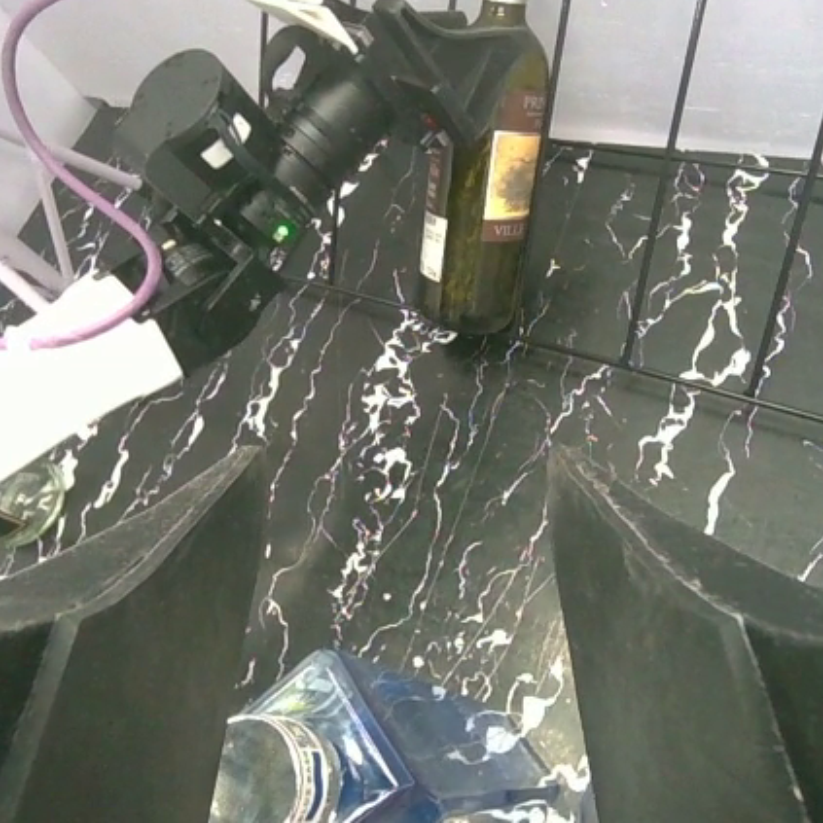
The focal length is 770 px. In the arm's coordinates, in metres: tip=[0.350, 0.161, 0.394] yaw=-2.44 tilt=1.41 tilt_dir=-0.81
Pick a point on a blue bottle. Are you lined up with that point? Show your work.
Blue bottle: at (349, 744)
Going straight down, the gripper lands at: (601, 700)
Gap right in the image: about -0.050 m
Gap up in the image: about -0.042 m
Image right, in the arm's axes = (cos(yaw), sin(yaw)) = (cos(-2.44), sin(-2.44)) = (-0.764, -0.645)
Image up, in the arm's axes = (-sin(yaw), cos(yaw)) = (0.645, -0.764)
Move = gap right * image right + gap up * image up = -0.050 * (-0.764, -0.645) + (-0.042) * (0.645, -0.764) = (0.011, 0.064) m
Goal = tip + move = (0.350, 0.161) + (0.011, 0.064) = (0.361, 0.225) m
Length of the move = sqrt(0.011^2 + 0.064^2) = 0.065 m
Lined up (within 0.02 m)? 0.065 >= 0.02, so no
